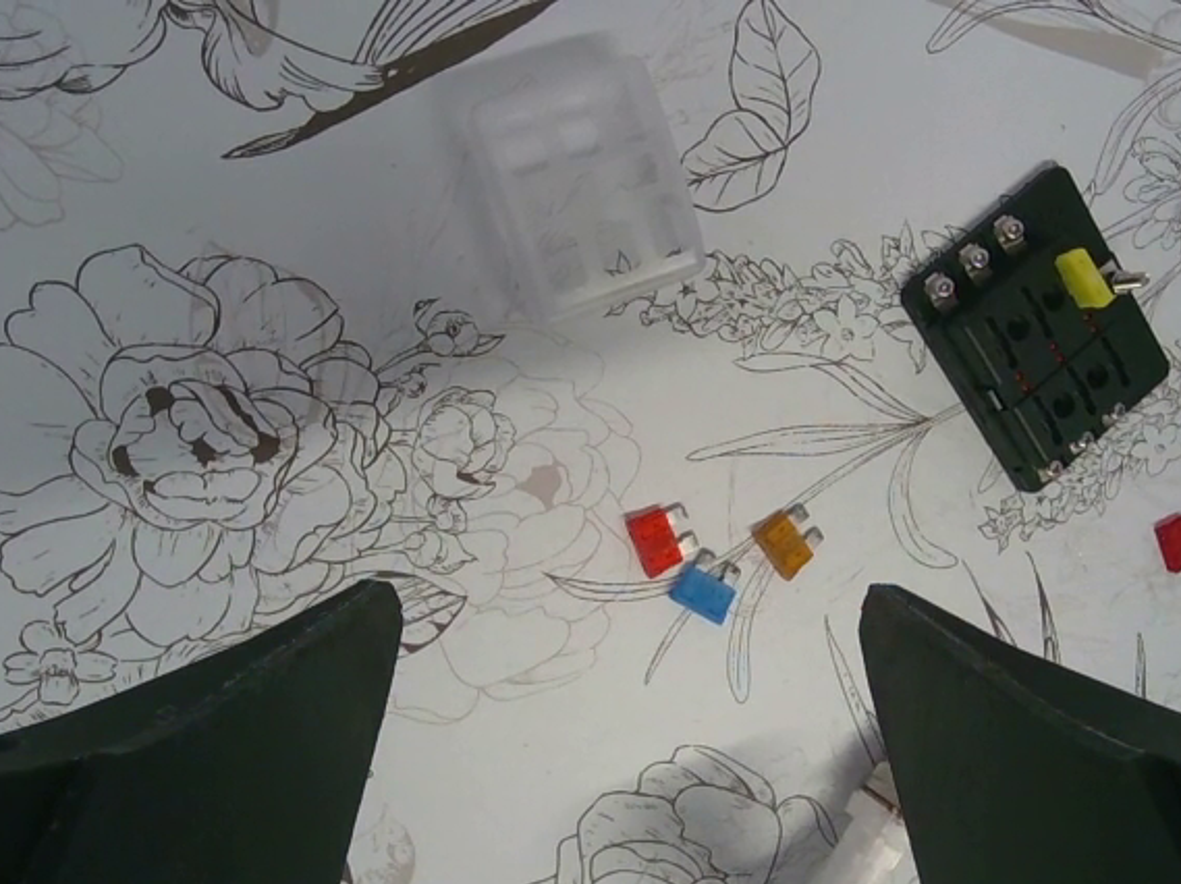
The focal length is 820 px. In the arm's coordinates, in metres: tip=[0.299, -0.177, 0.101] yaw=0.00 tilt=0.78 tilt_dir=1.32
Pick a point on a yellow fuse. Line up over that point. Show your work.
Yellow fuse: pixel (1080, 274)
Spot straight below the gripper: (540, 520)
Gap right in the picture ≈ 0.160 m
Gap up in the picture ≈ 0.073 m
Picture right, in the arm's axes = (cos(yaw), sin(yaw)) = (cos(0.00), sin(0.00)) = (1.000, 0.000)
Picture up, in the arm's axes = (-sin(yaw), cos(yaw)) = (0.000, 1.000)
Move = gap right × picture right + gap up × picture up = 0.160 × (1.000, 0.000) + 0.073 × (0.000, 1.000) = (0.160, 0.073) m
Target = tip + move = (0.299, -0.177) + (0.160, 0.073) = (0.459, -0.104) m
Distance to move = √(0.160² + 0.073²) = 0.176 m
Lined up before the move (within 0.02 m)? 0.176 ≥ 0.02, so no
